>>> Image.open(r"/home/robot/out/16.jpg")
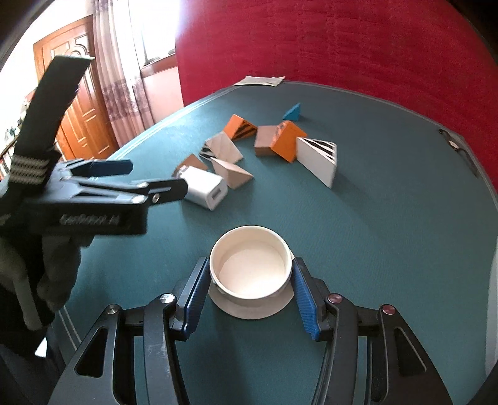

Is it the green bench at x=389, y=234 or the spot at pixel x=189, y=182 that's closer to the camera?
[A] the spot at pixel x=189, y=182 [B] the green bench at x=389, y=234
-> B
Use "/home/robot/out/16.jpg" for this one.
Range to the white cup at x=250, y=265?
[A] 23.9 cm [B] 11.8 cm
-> B
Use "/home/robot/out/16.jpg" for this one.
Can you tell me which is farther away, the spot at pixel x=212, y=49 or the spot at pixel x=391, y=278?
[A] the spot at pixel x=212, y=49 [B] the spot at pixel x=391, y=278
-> A
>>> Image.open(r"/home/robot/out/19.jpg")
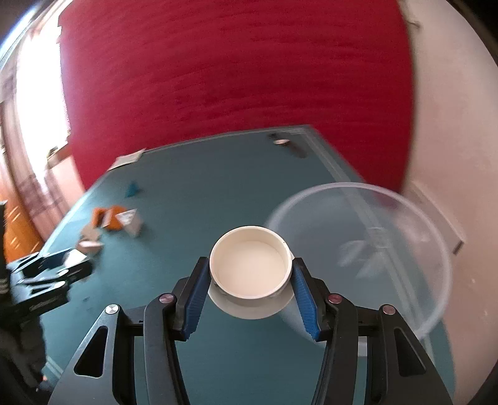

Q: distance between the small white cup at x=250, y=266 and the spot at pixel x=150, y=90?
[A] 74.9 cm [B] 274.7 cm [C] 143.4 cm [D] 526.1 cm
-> A
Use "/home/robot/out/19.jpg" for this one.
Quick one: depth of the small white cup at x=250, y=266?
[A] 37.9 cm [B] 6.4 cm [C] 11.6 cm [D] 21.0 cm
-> C
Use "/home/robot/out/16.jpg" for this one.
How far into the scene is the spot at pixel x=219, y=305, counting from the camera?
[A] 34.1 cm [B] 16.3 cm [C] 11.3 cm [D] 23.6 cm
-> C
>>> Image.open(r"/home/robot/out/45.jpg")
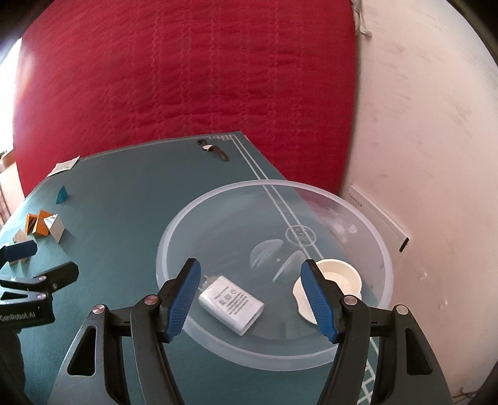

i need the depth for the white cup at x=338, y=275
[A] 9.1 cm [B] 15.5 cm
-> B
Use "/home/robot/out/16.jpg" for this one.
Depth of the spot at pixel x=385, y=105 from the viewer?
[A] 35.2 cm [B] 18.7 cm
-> A
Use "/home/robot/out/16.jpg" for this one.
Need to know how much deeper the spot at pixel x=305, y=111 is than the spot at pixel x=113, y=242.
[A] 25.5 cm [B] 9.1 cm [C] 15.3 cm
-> C
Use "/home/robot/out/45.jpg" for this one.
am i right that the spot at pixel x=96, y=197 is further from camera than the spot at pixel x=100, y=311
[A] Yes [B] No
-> A
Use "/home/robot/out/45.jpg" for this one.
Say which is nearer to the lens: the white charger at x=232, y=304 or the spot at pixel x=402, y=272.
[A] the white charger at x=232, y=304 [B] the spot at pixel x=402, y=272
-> A
